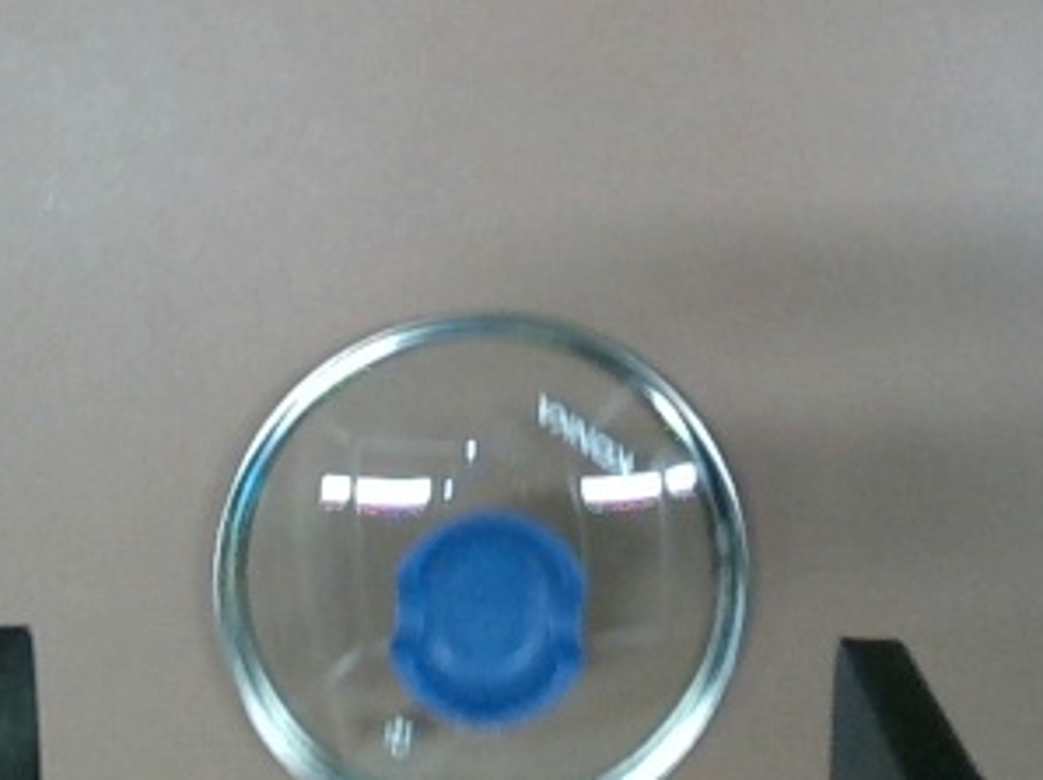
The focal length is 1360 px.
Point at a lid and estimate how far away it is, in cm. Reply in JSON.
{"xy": [484, 571], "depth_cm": 38.6}
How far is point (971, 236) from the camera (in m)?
0.452
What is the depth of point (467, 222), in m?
0.444
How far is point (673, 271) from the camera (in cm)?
44.7
